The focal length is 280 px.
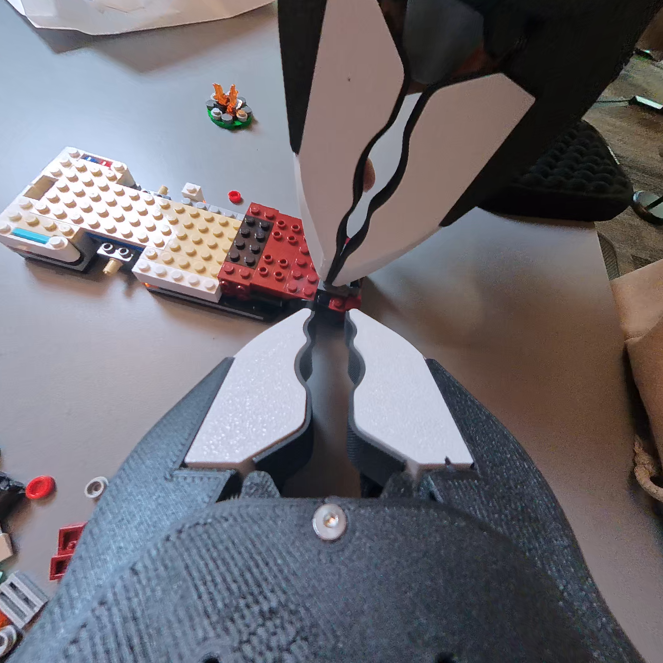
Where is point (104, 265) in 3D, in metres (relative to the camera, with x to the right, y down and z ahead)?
(-0.125, -0.036, 0.153)

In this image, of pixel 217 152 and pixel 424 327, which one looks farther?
pixel 217 152

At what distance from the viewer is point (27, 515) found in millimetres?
109

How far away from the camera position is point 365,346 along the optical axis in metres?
0.101

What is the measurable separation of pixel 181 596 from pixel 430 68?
0.509 feet

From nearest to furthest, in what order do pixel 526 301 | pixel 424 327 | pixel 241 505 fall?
pixel 241 505 → pixel 424 327 → pixel 526 301

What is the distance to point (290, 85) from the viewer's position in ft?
0.283

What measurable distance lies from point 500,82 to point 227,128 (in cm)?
20.2

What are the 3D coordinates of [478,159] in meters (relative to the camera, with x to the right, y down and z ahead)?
(0.047, -0.055, 0.089)

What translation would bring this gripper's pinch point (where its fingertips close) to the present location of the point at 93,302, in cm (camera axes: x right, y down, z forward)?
(-12.3, -0.6, 0.0)

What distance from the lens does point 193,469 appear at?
6.2 cm

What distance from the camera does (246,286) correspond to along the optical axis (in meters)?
0.137

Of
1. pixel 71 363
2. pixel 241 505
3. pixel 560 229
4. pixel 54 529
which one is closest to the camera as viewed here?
pixel 241 505

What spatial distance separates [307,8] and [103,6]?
24.0 centimetres

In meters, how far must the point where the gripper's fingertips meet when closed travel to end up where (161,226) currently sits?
0.099

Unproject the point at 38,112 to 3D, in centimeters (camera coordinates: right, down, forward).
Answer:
(-19.4, -14.5, 18.4)

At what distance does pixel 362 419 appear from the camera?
7.4cm

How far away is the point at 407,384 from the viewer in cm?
8.4

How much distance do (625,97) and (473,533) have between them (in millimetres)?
3611

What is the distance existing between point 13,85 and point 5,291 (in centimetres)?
16.5

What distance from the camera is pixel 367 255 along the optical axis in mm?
118

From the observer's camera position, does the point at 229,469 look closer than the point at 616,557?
Yes

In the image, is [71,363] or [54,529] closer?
[54,529]

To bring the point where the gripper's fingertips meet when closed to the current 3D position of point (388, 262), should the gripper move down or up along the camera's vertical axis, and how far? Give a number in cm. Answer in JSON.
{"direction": "up", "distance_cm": 2.2}

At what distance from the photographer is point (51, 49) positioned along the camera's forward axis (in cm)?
20.9

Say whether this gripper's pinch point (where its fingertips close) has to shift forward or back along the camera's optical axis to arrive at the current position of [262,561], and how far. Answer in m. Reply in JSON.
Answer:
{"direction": "back", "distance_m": 0.099}

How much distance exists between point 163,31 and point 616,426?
460mm
